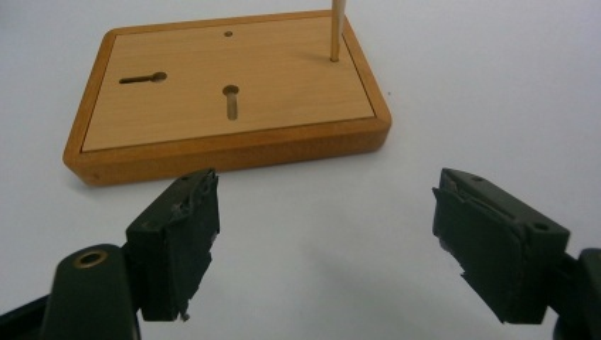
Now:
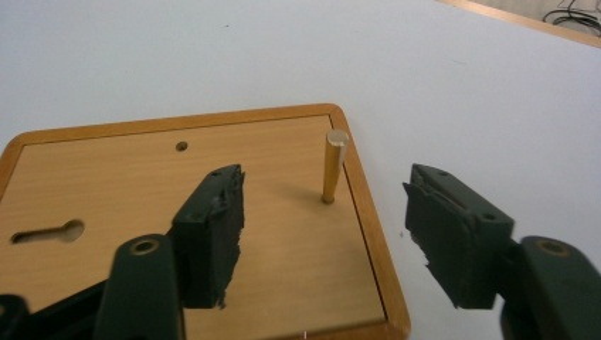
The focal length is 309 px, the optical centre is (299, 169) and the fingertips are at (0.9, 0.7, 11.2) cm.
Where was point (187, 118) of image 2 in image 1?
[230, 19]
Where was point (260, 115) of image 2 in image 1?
[284, 16]
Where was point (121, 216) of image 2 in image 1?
[190, 70]
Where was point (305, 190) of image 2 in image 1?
[318, 55]
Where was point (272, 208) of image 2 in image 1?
[292, 64]
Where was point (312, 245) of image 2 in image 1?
[323, 82]
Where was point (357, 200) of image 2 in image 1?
[355, 60]
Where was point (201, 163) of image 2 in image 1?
[243, 43]
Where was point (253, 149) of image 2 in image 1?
[279, 35]
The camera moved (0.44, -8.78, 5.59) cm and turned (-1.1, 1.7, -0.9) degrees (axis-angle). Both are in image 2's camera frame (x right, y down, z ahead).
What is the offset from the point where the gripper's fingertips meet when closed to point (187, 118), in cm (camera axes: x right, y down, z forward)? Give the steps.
In image 1: (230, 19)
Lens distortion: small
Without the rotation = (230, 19) rotated by (1.1, -1.7, 0.9) degrees = (222, 9)
Disparity in y = 9 - 118 = -109 px
Pixels from centre = 9 - 169 = -160 px
Depth = (focal length * move down - pixels from centre * move ahead) / disparity = (309 * (-8.78) - (-160) * 5.59) / (-109) = (-2713.02 - (-894.4)) / (-109) = -1818.62 / (-109) = 16.7 cm
Right of the camera = (x - centre x) * depth / focal length = (187 - 299) * 16.7 / 309 = -6.1 cm
Down from the camera = (y - centre y) * depth / focal length = (118 - 169) * 16.7 / 309 = -2.8 cm
From the fingertips = (right, down, depth) - fingertips = (-6.1, -2.8, 16.7) - (0.9, 0.7, 11.2) = (-7.0, -3.5, 5.5) cm
Is that point where the fingertips would close? no
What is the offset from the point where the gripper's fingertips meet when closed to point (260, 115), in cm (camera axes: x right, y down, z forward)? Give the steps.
In image 1: (284, 16)
Lens distortion: small
Without the rotation = (284, 16) rotated by (1.1, -1.7, 0.9) degrees = (277, 8)
Disparity in y = 8 - 115 = -107 px
Pixels from centre = 8 - 169 = -161 px
Depth = (focal length * move down - pixels from centre * move ahead) / disparity = (309 * (-8.78) - (-161) * 5.59) / (-107) = (-2713.02 - (-899.99)) / (-107) = -1813.03 / (-107) = 16.9 cm
Right of the camera = (x - centre x) * depth / focal length = (260 - 299) * 16.9 / 309 = -2.1 cm
Down from the camera = (y - centre y) * depth / focal length = (115 - 169) * 16.9 / 309 = -3.0 cm
From the fingertips = (right, down, depth) - fingertips = (-2.1, -3.0, 16.9) - (0.9, 0.7, 11.2) = (-3.0, -3.7, 5.7) cm
Is that point where the fingertips would close? no
